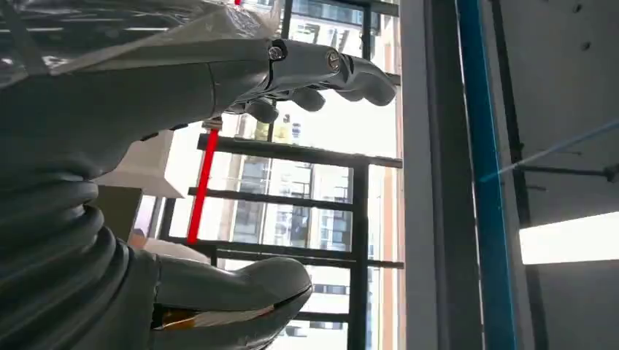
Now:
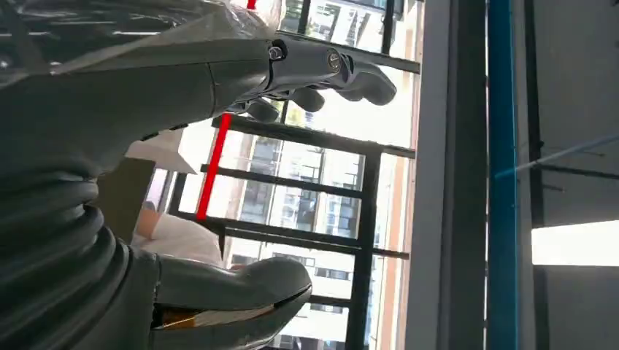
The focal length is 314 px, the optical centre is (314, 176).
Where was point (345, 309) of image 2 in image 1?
[345, 324]
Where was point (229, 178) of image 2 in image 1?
[219, 199]
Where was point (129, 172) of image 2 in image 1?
[118, 199]
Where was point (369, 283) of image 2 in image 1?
[367, 296]
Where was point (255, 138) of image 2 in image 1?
[243, 158]
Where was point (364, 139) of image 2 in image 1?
[351, 152]
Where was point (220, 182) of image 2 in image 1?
[209, 204]
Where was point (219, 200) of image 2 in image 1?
[210, 222]
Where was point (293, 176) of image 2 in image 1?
[283, 193]
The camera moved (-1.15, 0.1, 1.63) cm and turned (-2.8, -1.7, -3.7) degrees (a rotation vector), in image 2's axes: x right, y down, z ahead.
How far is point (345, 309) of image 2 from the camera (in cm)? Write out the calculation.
Match in image 1: (345, 324)
Lens distortion: small
With the camera's turn undone = (345, 324) rotated by (2.8, 1.7, 3.7) degrees = (345, 308)
Parallax in y = 308 - 309 = -1 px, too small to triangulate
Depth ~ 263.1 cm
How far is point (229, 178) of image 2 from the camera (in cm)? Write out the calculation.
Match in image 1: (219, 199)
Lens distortion: small
With the camera's turn undone = (219, 199) rotated by (2.8, 1.7, 3.7) degrees = (228, 178)
Parallax in x = 228 - 229 = -1 px, too small to triangulate
Depth ~ 270.0 cm
